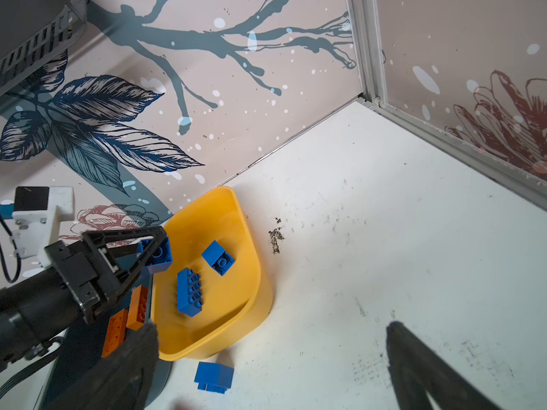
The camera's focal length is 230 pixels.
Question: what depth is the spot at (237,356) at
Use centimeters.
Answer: 29

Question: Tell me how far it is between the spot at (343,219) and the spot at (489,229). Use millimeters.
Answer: 163

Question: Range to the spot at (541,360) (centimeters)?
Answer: 19

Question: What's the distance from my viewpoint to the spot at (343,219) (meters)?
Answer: 0.35

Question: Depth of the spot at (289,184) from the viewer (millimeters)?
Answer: 446

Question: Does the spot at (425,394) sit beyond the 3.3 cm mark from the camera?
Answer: Yes

